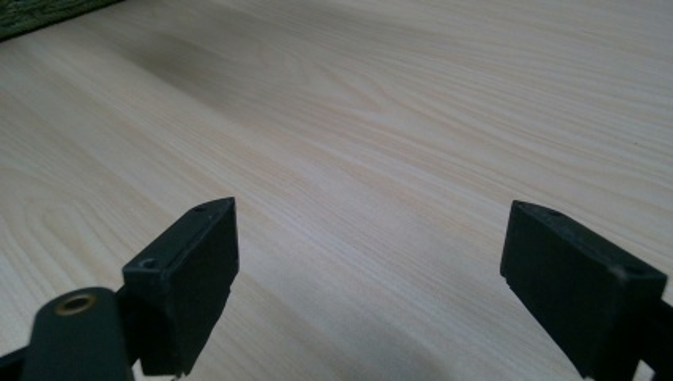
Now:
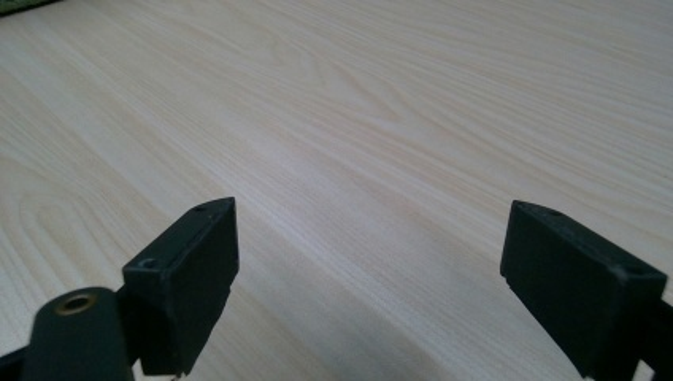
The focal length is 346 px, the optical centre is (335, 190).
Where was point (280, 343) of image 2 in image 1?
[279, 318]
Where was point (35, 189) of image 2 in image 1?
[39, 195]
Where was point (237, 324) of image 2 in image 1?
[238, 303]
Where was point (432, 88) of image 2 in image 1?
[412, 80]
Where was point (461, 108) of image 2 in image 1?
[440, 97]
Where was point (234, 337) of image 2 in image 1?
[235, 315]
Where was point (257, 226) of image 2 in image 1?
[252, 214]
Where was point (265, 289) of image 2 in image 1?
[263, 270]
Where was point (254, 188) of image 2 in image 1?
[248, 180]
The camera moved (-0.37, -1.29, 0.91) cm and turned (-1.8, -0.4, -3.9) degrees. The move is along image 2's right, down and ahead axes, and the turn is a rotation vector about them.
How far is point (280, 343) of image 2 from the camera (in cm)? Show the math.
Same point in image 1: (279, 318)
Lens distortion: small
Without the rotation = (279, 318) rotated by (1.8, 0.4, 3.9) degrees = (274, 302)
Shift in y = 302 − 343 = -41 px
Pixels from centre = 302 − 190 = 112 px
Depth = (focal length × move down − pixels from centre × move ahead) / shift = (346 × (-1.29) − 112 × 0.91) / (-41) = (-446.34 − 101.92) / (-41) = -548.26 / (-41) = 13.4 cm
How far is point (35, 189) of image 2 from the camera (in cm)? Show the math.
Same point in image 1: (39, 195)
Lens distortion: small
Without the rotation = (39, 195) rotated by (1.8, 0.4, 3.9) degrees = (44, 164)
Shift in y = 164 − 189 = -25 px
Pixels from centre = 164 − 190 = -26 px
Depth = (focal length × move down − pixels from centre × move ahead) / shift = (346 × (-1.29) − (-26) × 0.91) / (-25) = (-446.34 − (-23.66)) / (-25) = -422.68 / (-25) = 16.9 cm
